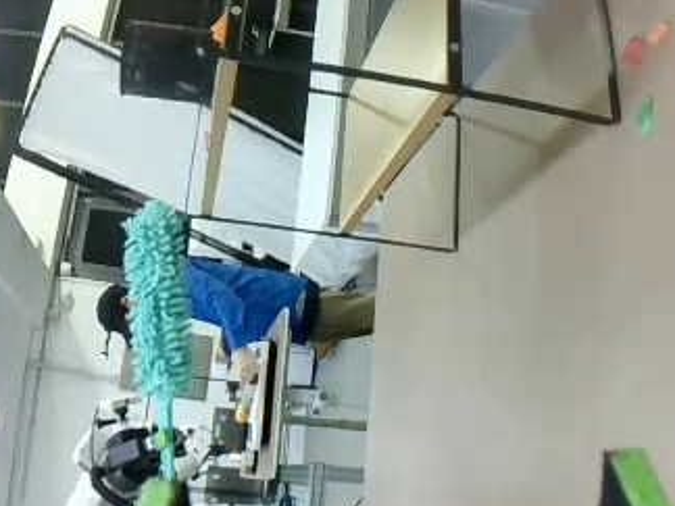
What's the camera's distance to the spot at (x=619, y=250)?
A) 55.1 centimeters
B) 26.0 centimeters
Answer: A) 55.1 centimeters
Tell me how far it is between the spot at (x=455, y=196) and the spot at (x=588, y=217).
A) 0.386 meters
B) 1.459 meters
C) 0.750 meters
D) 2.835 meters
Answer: A) 0.386 meters
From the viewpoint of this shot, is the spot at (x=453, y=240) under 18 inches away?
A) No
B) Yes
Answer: A) No
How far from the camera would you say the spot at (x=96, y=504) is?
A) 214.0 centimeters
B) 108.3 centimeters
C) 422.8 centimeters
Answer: B) 108.3 centimeters
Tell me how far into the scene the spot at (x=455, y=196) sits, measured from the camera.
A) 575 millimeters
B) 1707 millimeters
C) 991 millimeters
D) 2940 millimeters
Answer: C) 991 millimeters
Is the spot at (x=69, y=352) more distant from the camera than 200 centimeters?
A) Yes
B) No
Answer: A) Yes
